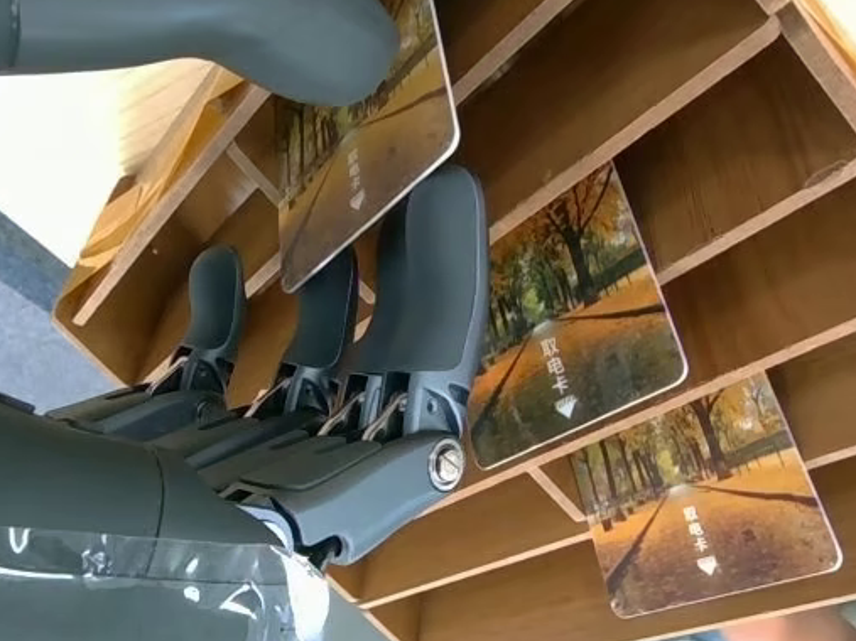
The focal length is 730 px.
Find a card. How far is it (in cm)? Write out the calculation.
Position in the image: (706, 513)
Endpoints: (597, 549), (805, 469)
Span in pixels = sqrt((805 - 597)^2 + (549 - 469)^2) = 223 px
True span ≈ 5.1 cm
Depth = focal length * true span / span in pixels = 730 * 5.1 / 223 = 16.7 cm
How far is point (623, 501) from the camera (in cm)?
17.7
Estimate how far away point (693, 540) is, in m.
0.166
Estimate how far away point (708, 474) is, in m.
0.166
